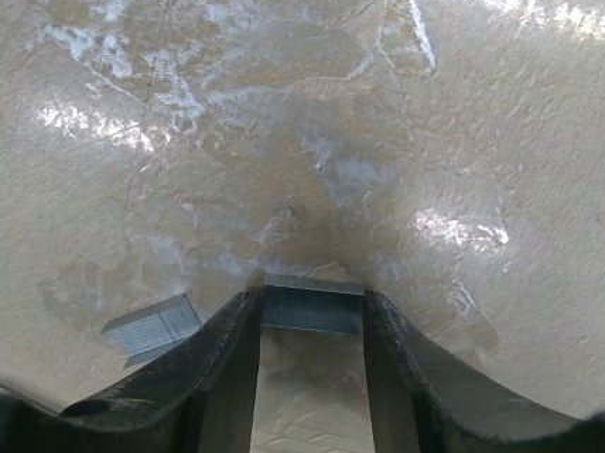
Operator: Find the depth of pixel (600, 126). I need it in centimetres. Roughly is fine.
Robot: Roughly 13 cm.
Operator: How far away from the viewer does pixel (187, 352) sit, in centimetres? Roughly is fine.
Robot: Depth: 10 cm.
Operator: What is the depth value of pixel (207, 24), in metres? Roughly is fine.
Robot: Close to 0.13 m.
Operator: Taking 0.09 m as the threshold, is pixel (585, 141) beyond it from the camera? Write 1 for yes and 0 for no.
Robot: 1
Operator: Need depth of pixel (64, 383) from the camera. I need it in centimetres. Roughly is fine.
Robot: 16 cm or so.
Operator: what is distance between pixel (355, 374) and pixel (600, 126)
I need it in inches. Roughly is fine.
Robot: 4 in or so.
